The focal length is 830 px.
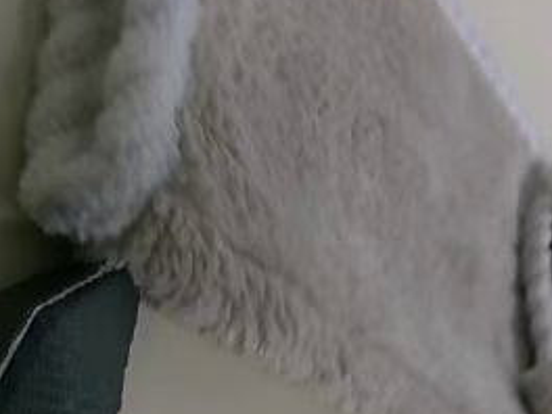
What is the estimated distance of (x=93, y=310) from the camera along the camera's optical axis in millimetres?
82

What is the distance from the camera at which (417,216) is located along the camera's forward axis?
0.154m

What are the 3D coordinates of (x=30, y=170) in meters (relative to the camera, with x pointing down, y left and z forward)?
(-0.004, 0.025, 0.086)

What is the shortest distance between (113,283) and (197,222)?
0.014 meters

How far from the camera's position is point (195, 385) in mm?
99

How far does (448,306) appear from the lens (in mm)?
164

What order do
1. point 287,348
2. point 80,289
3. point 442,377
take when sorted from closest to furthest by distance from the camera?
point 80,289
point 287,348
point 442,377

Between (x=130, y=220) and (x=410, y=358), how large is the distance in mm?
71

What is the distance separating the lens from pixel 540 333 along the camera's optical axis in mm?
209

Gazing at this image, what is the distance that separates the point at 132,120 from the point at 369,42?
69 mm

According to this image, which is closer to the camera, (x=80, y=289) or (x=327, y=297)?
(x=80, y=289)

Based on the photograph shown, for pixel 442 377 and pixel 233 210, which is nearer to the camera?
pixel 233 210

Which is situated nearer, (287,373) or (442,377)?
(287,373)

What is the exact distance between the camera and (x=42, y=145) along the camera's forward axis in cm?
8.7

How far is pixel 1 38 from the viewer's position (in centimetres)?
8.8

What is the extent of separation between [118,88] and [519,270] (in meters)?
0.156

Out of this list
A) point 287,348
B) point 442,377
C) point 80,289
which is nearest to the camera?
point 80,289

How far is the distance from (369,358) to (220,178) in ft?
0.149

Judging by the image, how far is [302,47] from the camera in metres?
0.122

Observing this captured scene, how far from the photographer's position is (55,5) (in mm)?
92

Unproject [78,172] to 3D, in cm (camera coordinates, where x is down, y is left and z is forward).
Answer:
(-0.3, 2.0, 8.5)

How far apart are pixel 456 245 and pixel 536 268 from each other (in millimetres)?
56

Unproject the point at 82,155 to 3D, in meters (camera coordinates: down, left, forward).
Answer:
(-0.005, 0.019, 0.086)
